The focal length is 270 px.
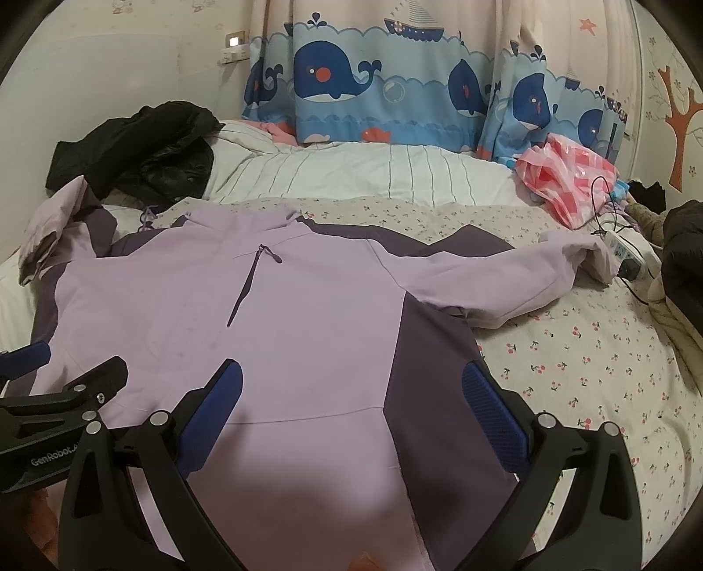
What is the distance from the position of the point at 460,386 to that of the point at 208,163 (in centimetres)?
77.6

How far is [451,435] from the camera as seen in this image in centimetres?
16.4

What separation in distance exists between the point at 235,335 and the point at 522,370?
304mm

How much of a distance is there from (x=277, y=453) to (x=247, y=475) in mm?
28

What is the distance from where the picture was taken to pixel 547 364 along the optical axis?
0.24 metres

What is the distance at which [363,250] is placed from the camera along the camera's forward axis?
1.149ft

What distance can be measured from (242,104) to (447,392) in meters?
1.15

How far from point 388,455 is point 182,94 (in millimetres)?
1447

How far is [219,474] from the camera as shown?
0.14 meters

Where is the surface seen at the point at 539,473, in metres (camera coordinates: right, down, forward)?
(0.048, 0.046, 0.042)

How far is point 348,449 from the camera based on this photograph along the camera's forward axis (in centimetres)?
16.0

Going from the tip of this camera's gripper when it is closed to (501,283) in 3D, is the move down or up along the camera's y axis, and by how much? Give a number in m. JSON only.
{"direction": "up", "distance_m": 0.041}

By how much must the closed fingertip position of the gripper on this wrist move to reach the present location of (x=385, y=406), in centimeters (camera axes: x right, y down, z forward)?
(2.7, 5.2, 5.8)

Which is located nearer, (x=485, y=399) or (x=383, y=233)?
(x=485, y=399)

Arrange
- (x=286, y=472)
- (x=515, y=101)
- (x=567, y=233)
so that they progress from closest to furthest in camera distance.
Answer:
1. (x=286, y=472)
2. (x=567, y=233)
3. (x=515, y=101)

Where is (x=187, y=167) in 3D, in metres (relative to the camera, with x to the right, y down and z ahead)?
(-0.428, -0.321, 0.574)

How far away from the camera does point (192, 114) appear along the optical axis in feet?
1.73

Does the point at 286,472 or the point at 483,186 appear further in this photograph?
the point at 483,186

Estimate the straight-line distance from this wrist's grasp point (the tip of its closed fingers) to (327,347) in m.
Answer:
0.10

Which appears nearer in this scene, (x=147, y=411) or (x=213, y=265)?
(x=147, y=411)

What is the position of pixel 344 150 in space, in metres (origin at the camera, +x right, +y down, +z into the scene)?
(-0.013, -0.446, 0.800)

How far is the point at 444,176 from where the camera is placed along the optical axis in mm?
657

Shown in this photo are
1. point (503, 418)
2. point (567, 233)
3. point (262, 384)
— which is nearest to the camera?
point (503, 418)

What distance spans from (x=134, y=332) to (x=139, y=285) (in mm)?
91

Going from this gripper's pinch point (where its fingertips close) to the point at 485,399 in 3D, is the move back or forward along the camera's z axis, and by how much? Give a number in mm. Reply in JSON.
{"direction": "back", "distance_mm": 43}

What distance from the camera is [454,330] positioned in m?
0.24

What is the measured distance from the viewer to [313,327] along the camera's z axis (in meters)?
0.25
